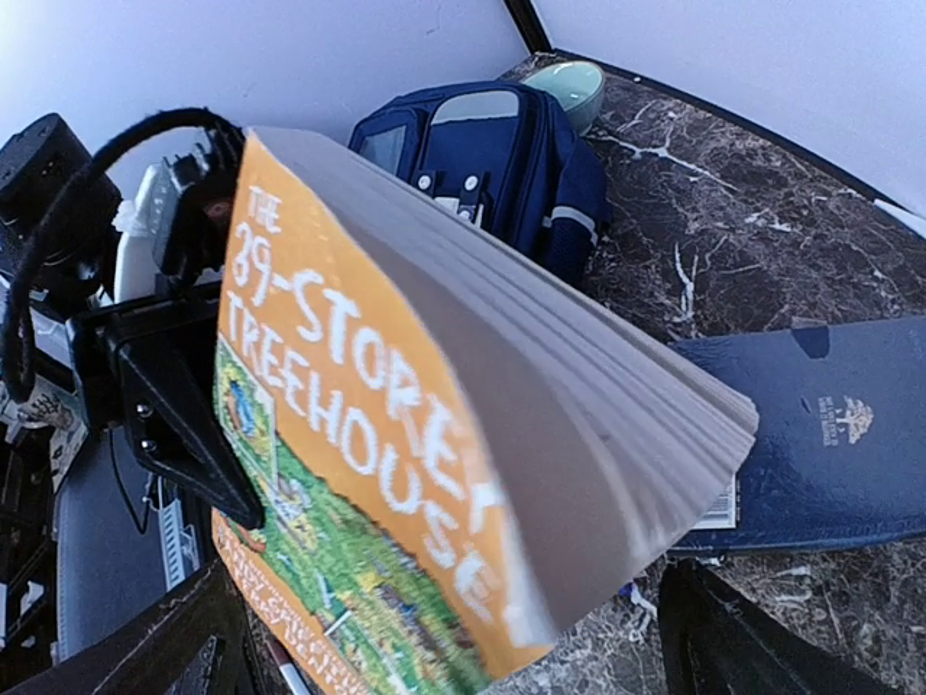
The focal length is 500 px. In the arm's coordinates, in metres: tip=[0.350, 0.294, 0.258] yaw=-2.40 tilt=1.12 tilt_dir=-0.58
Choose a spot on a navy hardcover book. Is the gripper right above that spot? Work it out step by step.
Navy hardcover book: at (831, 478)
Where the gripper would land: (624, 625)
Offset right in the image ≈ 0.148 m
Offset up in the image ≈ 0.060 m
Image right, in the arm's axes = (cos(yaw), sin(yaw)) = (cos(-2.40), sin(-2.40)) = (-0.737, -0.675)
Image up, in the arm's axes = (-sin(yaw), cos(yaw)) = (0.675, -0.737)
Move = offset right × image right + offset up × image up = 0.148 × (-0.737, -0.675) + 0.060 × (0.675, -0.737) = (-0.069, -0.144) m
Goal = tip + move = (0.350, 0.294) + (-0.069, -0.144) = (0.281, 0.150) m
Length of the move = √((-0.069)² + (-0.144)²) = 0.160 m
Lined up (within 0.02 m)? 0.160 ≥ 0.02, so no
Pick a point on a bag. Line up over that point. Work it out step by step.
Bag: at (494, 151)
Where the gripper would land: (624, 625)
Offset right in the image ≈ -0.028 m
Offset up in the image ≈ 0.385 m
Image right, in the arm's axes = (cos(yaw), sin(yaw)) = (cos(-2.40), sin(-2.40)) = (-0.737, -0.675)
Image up, in the arm's axes = (-sin(yaw), cos(yaw)) = (0.675, -0.737)
Move = offset right × image right + offset up × image up = -0.028 × (-0.737, -0.675) + 0.385 × (0.675, -0.737) = (0.281, -0.265) m
Goal = tip + move = (0.350, 0.294) + (0.281, -0.265) = (0.631, 0.029) m
Length of the move = √(0.281² + (-0.265)²) = 0.386 m
Lined up before the move (within 0.02 m)? 0.386 ≥ 0.02, so no
